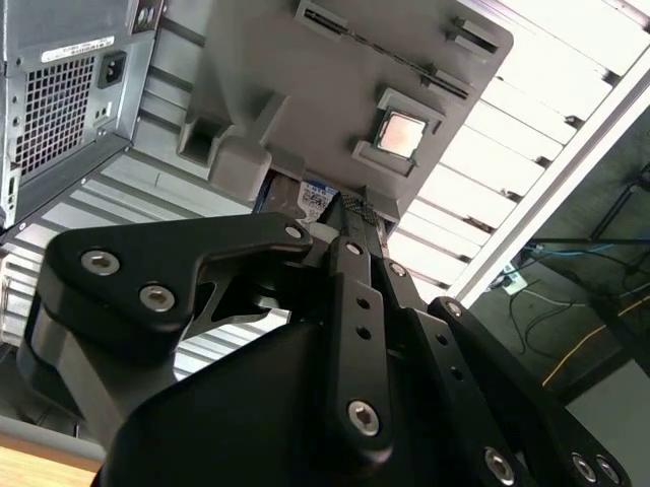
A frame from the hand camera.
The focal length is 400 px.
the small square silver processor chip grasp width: 3.5 cm
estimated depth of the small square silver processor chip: 33.6 cm
